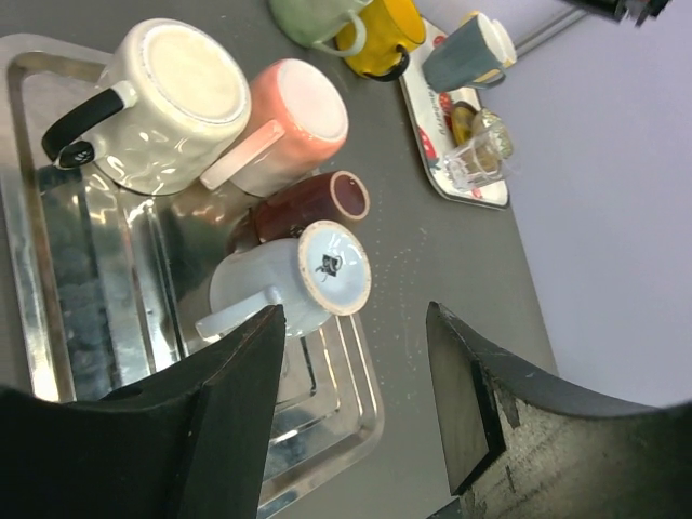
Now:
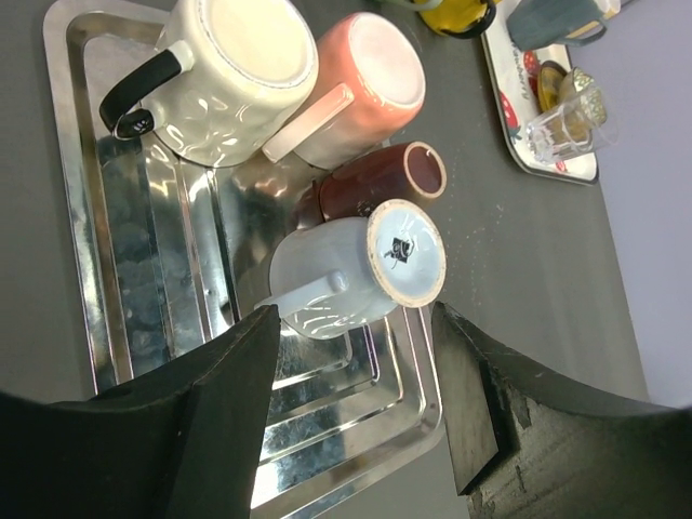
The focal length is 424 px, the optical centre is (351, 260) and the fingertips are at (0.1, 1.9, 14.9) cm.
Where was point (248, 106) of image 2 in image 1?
[186, 139]
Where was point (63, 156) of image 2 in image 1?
[2, 185]
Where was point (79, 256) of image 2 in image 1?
[19, 279]
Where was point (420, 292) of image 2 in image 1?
[349, 301]
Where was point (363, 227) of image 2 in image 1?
[295, 246]
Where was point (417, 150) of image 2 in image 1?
[342, 178]
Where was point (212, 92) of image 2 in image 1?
[153, 126]
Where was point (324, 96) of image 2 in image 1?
[257, 131]
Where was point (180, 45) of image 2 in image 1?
[123, 85]
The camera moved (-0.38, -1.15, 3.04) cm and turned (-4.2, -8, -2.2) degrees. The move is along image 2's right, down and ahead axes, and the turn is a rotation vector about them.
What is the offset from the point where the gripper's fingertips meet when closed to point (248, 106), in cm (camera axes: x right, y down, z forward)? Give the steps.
In image 1: (186, 139)
Lens distortion: small
With the camera's turn undone = (186, 139) rotated by (4.2, 8, 2.2) degrees = (253, 105)
Shift in x = 253 - 248 = 5 px, too small to triangulate
Depth by eye ≈ 22.8 cm
Right of the camera = (x - centre x) · depth / focal length = (248 - 351) · 22.8 / 424 = -5.5 cm
Down from the camera = (y - centre y) · depth / focal length = (106 - 260) · 22.8 / 424 = -8.3 cm
Offset = (right, down, depth) - fingertips = (-5.5, -8.3, 22.8) - (0.1, 1.9, 14.9) = (-5.6, -10.2, 7.9) cm
Between the fingers? no
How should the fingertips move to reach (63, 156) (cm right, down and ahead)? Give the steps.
In image 1: (2, 185)
Lens distortion: small
With the camera's turn undone = (2, 185) rotated by (4.2, 8, 2.2) degrees = (90, 150)
Shift in x = 90 - 63 = 27 px
Pixels from centre = 90 - 351 = -261 px
Depth = (focal length · move right - pixels from centre · move ahead) / shift = (424 · (-0.38) - (-261) · 3.04) / 27 = (-161.12 - (-793.44)) / 27 = 632.32 / 27 = 23.4 cm
Right of the camera ≈ -16.2 cm
Down from the camera ≈ -5.8 cm
Offset = (right, down, depth) - fingertips = (-16.2, -5.8, 23.4) - (0.1, 1.9, 14.9) = (-16.3, -7.7, 8.5) cm
Between the fingers? no
